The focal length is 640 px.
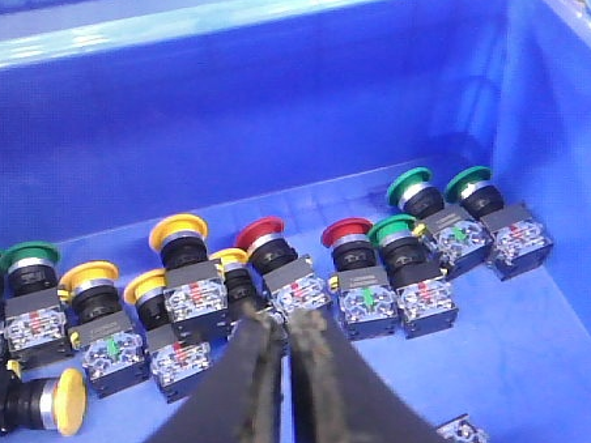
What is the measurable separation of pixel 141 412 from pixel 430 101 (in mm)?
292

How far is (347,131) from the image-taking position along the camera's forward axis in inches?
18.45

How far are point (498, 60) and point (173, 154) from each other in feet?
0.760

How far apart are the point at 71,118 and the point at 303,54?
0.488ft

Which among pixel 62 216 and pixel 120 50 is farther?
pixel 62 216

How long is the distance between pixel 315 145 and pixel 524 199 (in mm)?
153

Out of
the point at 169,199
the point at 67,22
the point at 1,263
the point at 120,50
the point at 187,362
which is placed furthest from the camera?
the point at 67,22

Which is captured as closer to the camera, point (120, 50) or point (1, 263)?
point (120, 50)

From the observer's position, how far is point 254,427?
0.075m

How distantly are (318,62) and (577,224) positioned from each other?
7.55 inches

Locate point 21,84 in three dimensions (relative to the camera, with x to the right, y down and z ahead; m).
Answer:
(-0.155, -0.078, 0.360)

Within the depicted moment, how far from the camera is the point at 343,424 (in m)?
0.072

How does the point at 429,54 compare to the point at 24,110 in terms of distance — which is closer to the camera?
the point at 24,110

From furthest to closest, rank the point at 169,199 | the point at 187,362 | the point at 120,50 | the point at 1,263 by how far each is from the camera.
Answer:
the point at 169,199 > the point at 1,263 > the point at 187,362 > the point at 120,50

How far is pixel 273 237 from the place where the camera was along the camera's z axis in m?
0.438

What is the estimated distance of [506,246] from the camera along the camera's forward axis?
0.433 m

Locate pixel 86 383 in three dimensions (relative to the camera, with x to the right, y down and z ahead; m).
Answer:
(-0.130, 0.101, 0.402)

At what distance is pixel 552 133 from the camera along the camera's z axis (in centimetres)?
40.6

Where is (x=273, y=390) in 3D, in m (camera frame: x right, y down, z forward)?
(-0.003, 0.025, 0.098)

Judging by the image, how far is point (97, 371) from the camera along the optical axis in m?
0.384

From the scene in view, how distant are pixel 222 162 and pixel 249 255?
0.070 m

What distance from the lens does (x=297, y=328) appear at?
4.11 inches

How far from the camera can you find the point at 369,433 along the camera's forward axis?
70 millimetres
